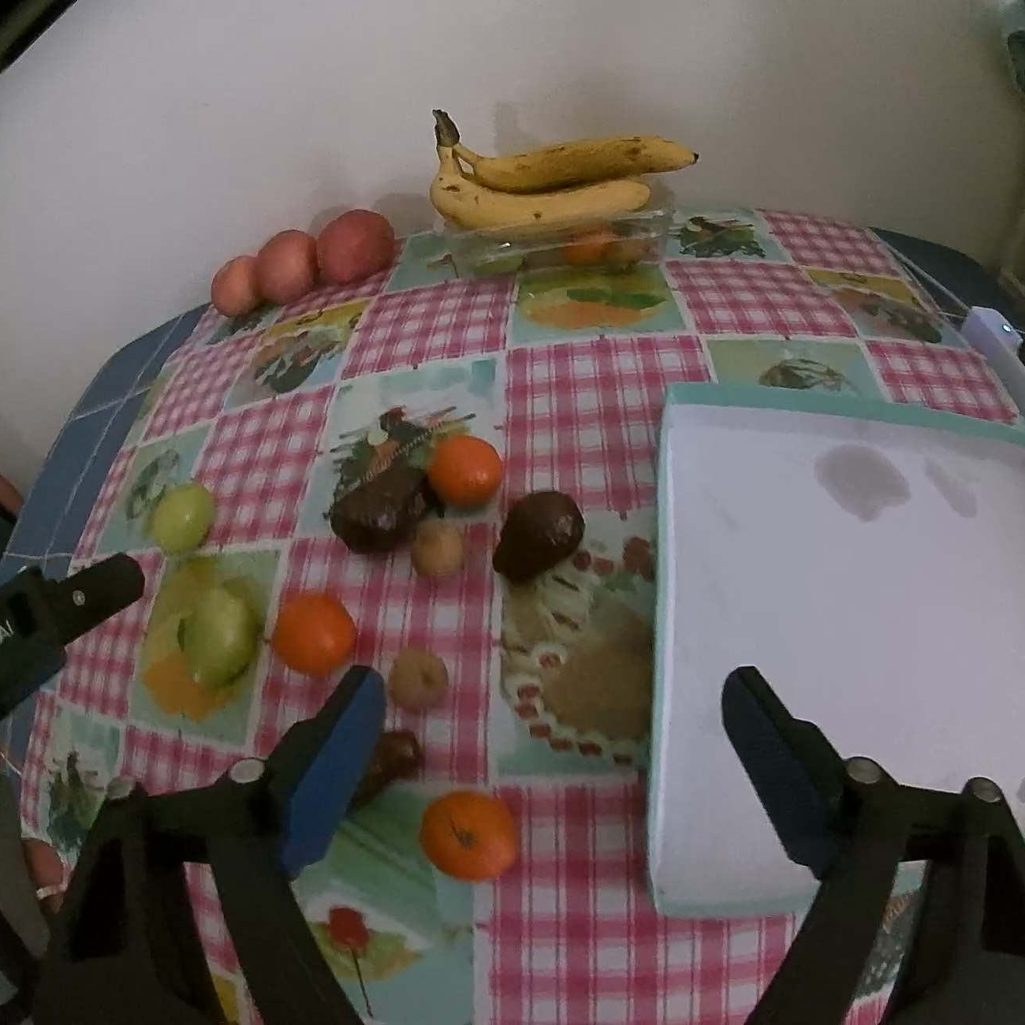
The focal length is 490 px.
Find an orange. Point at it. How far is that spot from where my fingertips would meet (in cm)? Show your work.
Where the fingertips would meet: at (553, 675), depth ≈ 12.9 cm
Orange: at (466, 467), depth ≈ 22.2 cm
Forward = object depth - fingertip depth = 22.2 - 12.9 = 9.3 cm
Right of the fingertips ≈ -4.0 cm
Down from the fingertips ≈ -7.1 cm
Straight-line distance = √(forward² + right² + down²) = √(9.3² + (-4.0)² + (-7.1)²) = 12.4 cm
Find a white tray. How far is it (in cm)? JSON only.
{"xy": [908, 567], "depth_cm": 19.2}
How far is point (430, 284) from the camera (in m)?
0.37
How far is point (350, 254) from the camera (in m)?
0.36
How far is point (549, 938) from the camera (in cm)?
14.1
